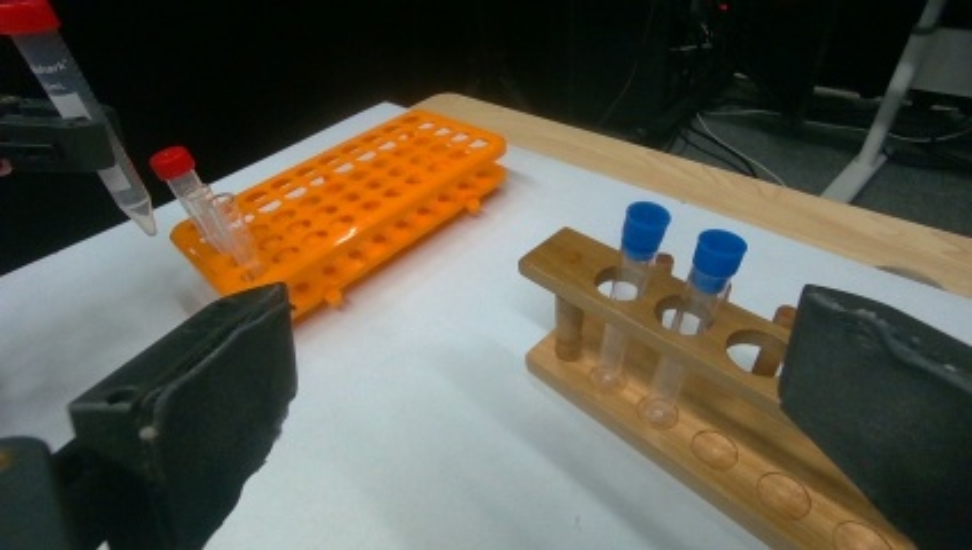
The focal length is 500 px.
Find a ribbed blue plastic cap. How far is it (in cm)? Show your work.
Position in the image: (645, 218)
Opposite edges: (631, 258), (652, 204)
Size in pixels = sqrt((652 - 631)^2 + (258 - 204)^2) = 58 px
Real size: about 2.1 cm
Depth = focal length * real size / size in pixels = 500 * 2.1 / 58 = 18.1 cm
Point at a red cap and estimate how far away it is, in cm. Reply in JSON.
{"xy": [170, 161], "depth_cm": 28.5}
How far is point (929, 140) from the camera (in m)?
1.507
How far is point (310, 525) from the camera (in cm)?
23.6
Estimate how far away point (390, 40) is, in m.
1.364
